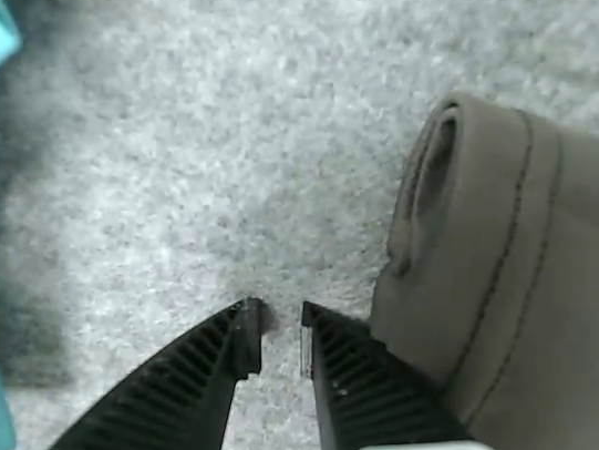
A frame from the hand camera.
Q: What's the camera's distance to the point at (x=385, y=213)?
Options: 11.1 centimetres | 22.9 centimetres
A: 11.1 centimetres
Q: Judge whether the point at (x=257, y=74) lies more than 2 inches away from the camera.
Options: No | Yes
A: Yes
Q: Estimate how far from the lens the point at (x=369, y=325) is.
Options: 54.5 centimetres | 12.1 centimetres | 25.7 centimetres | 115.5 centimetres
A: 12.1 centimetres
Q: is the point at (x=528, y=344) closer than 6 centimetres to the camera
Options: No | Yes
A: No
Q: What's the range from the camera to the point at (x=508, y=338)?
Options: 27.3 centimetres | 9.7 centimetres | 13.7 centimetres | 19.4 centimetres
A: 9.7 centimetres
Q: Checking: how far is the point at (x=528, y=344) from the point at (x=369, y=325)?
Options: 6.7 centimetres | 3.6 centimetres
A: 3.6 centimetres
